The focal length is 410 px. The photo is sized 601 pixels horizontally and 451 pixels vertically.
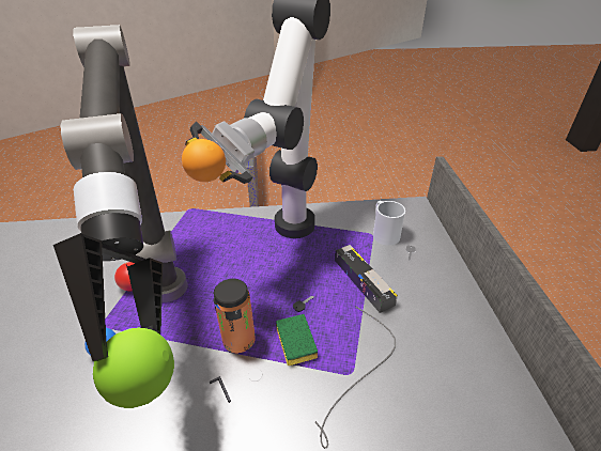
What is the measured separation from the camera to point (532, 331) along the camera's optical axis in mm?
758

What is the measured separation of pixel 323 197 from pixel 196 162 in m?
1.939

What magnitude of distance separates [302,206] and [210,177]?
0.414 metres

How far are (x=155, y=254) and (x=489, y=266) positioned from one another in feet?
2.362

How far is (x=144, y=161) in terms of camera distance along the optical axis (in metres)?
0.773

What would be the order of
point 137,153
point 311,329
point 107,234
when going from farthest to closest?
point 311,329
point 137,153
point 107,234

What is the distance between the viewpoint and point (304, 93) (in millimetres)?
870

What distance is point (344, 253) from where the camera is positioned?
967 millimetres

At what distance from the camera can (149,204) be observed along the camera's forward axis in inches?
31.28

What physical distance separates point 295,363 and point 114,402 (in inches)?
16.57

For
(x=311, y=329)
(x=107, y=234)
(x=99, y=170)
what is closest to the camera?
(x=107, y=234)

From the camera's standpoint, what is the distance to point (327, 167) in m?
2.824

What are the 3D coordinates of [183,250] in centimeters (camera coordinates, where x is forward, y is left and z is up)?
(103.4, 29.6, -6.4)

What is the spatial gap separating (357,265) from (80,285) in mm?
633

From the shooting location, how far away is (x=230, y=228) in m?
1.103

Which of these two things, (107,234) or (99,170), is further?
(99,170)

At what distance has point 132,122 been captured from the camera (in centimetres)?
73.6

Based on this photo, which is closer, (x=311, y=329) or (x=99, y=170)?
(x=99, y=170)

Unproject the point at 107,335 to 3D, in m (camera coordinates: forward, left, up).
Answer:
(0.777, 0.365, -0.208)

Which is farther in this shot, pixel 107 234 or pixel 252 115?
pixel 252 115

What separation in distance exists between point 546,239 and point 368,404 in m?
1.959

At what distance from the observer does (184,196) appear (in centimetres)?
255.9

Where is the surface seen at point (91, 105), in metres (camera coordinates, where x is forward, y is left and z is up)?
(0.554, 0.281, 0.162)
